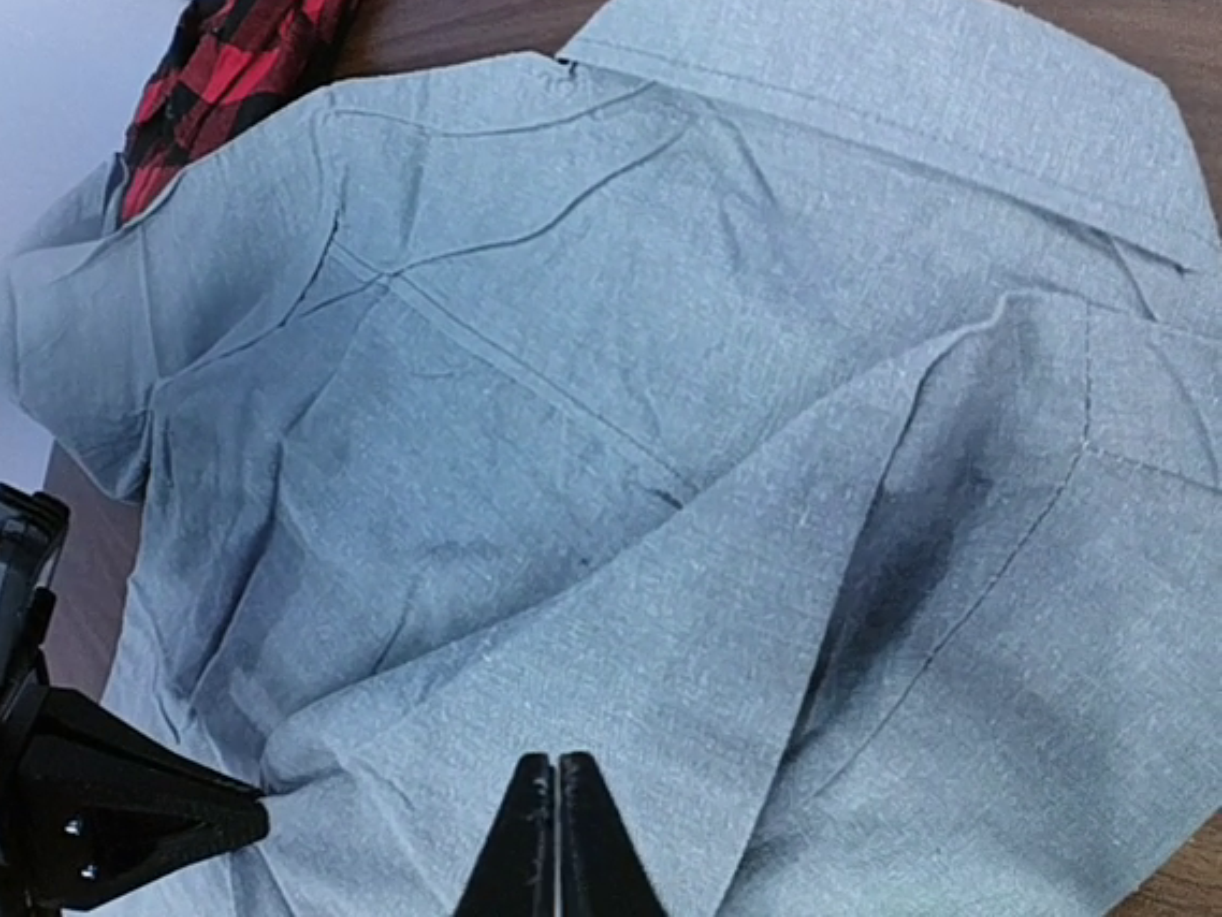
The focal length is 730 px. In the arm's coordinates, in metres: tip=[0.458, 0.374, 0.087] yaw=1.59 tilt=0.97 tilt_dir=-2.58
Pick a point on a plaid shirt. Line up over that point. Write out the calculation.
Plaid shirt: pixel (260, 41)
Where the gripper would land: (700, 750)
Error right in the image ≈ -0.211 m
Error up in the image ≈ 0.325 m
Image right, in the arm's axes = (cos(yaw), sin(yaw)) = (cos(1.59), sin(1.59)) = (-0.019, 1.000)
Image up, in the arm's axes = (-sin(yaw), cos(yaw)) = (-1.000, -0.019)
Move = error right × image right + error up × image up = -0.211 × (-0.019, 1.000) + 0.325 × (-1.000, -0.019) = (-0.321, -0.217) m
Goal = tip + move = (0.458, 0.374) + (-0.321, -0.217) = (0.137, 0.157) m
Length of the move = √((-0.321)² + (-0.217)²) = 0.387 m
Lined up before the move (within 0.02 m)? 0.387 ≥ 0.02, so no
